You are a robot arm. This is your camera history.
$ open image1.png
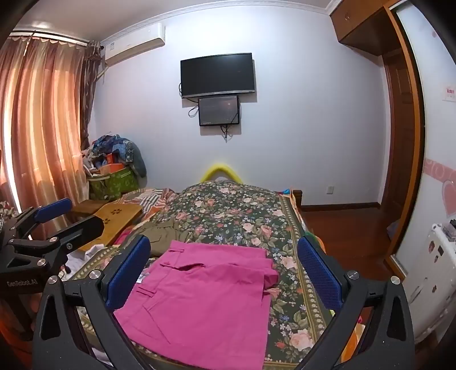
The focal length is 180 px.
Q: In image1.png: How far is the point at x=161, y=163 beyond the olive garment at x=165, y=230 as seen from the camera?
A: The extra depth of the point at x=161, y=163 over the olive garment at x=165, y=230 is 4.1 feet.
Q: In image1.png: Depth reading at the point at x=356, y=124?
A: Relative to the camera, the point at x=356, y=124 sits at a depth of 4.8 feet.
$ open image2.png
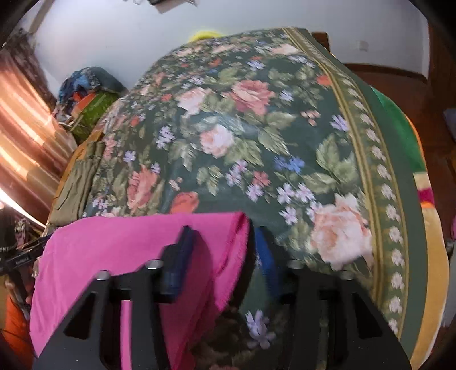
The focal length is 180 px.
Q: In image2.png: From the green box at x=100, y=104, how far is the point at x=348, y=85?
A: The Euclidean distance from the green box at x=100, y=104 to the point at x=348, y=85 measures 5.8 feet.
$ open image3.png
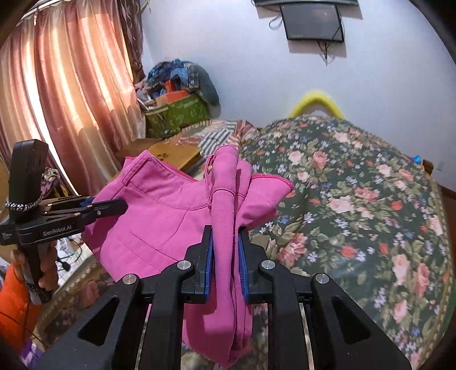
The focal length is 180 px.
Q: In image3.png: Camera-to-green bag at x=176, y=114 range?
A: The depth of the green bag at x=176, y=114 is 4.4 feet.
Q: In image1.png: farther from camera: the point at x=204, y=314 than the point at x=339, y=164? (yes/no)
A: no
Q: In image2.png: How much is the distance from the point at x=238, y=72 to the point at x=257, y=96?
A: The point at x=238, y=72 and the point at x=257, y=96 sit about 0.2 feet from each other.
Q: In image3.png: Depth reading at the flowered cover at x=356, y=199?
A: Measured from the camera, the flowered cover at x=356, y=199 is 0.9 feet away.
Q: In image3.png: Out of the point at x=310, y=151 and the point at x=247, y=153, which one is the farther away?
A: When the point at x=310, y=151 and the point at x=247, y=153 are compared by camera distance, the farther is the point at x=247, y=153.
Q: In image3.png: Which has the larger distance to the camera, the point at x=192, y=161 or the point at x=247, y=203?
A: From the camera's viewpoint, the farther of the point at x=192, y=161 and the point at x=247, y=203 is the point at x=192, y=161.
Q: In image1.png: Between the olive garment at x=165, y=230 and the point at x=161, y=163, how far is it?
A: The direct distance between the point at x=161, y=163 and the olive garment at x=165, y=230 works out to 4.6 feet.
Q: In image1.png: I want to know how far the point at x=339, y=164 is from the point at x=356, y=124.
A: Between the point at x=339, y=164 and the point at x=356, y=124, the distance is 1.7 feet.
